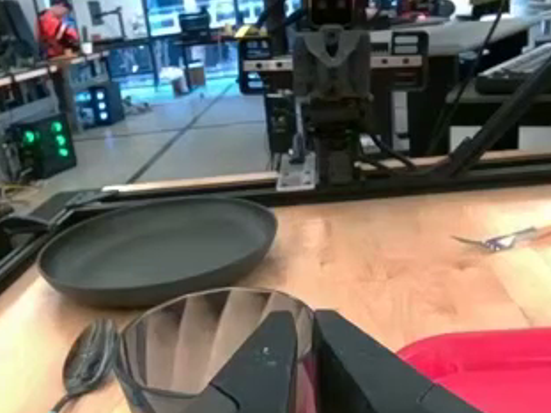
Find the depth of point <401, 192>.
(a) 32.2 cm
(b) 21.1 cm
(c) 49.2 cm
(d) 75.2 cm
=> (d)
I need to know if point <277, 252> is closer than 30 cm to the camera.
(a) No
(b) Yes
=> (a)
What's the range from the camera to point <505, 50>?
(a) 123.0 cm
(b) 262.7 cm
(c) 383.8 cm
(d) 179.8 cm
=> (a)
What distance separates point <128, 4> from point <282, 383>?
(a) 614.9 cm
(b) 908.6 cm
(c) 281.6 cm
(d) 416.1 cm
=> (a)
